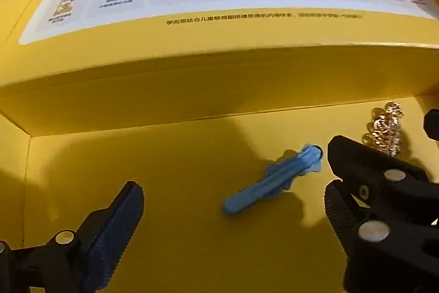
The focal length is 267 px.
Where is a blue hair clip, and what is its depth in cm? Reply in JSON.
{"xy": [273, 180], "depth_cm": 12.2}
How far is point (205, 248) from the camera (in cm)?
11.8
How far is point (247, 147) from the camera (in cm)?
14.2
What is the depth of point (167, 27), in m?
0.113
